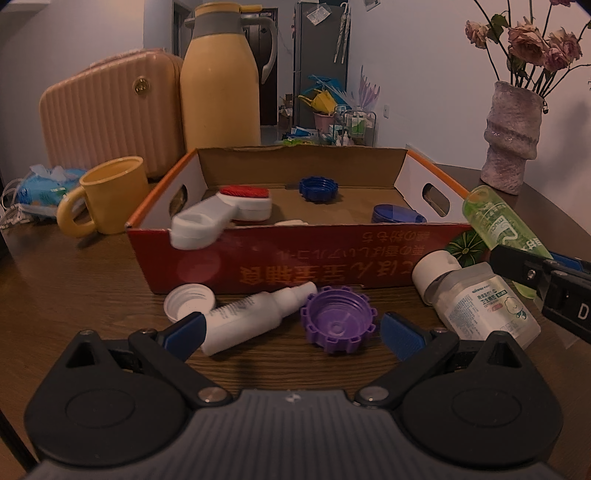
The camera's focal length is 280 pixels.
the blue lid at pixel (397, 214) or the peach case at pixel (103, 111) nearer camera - The blue lid.
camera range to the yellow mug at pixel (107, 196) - 27.4 cm.
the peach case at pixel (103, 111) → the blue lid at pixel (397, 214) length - 48.4 cm.
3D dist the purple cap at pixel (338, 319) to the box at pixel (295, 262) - 5.3 cm.
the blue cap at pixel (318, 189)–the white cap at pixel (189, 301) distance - 24.6 cm.
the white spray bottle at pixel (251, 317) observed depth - 18.0 cm.
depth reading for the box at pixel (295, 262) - 20.8 cm.
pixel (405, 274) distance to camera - 22.7 cm.
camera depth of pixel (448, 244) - 20.9 cm.
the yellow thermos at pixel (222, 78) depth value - 36.0 cm.
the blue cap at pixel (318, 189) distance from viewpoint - 38.1 cm.
